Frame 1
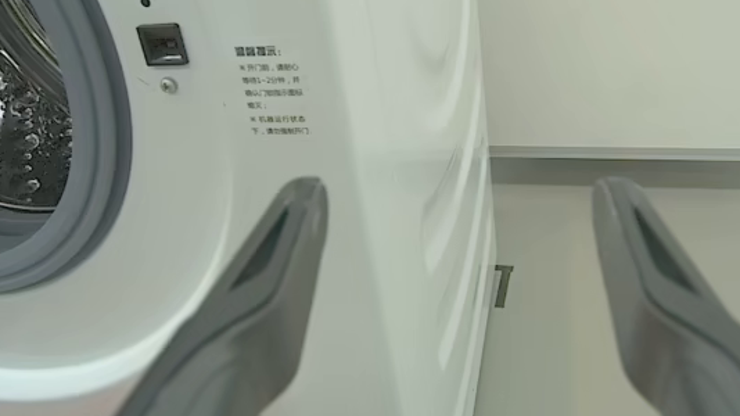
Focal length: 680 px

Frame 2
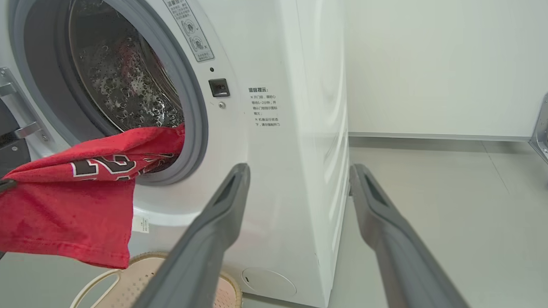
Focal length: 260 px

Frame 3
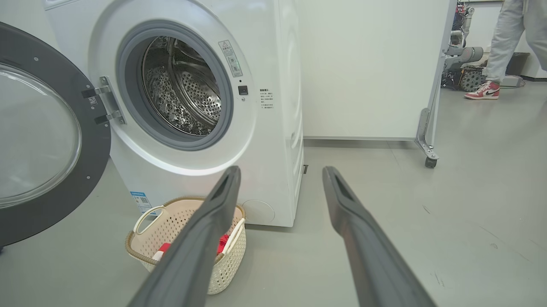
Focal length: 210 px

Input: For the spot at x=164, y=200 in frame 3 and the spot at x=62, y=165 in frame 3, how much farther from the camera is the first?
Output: The spot at x=164, y=200 in frame 3 is farther by 26.0 cm.
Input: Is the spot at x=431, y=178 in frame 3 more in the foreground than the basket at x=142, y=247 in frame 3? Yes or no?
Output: No
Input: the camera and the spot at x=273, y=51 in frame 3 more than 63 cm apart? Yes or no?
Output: No
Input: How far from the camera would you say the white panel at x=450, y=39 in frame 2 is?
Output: 71.2 cm or so.
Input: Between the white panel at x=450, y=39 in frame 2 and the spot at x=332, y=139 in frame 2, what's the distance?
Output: Straight line: 53.3 cm.
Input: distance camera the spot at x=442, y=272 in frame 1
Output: 54.9 cm from the camera.
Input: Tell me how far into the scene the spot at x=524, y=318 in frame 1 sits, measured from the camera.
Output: Maybe 85.0 cm.
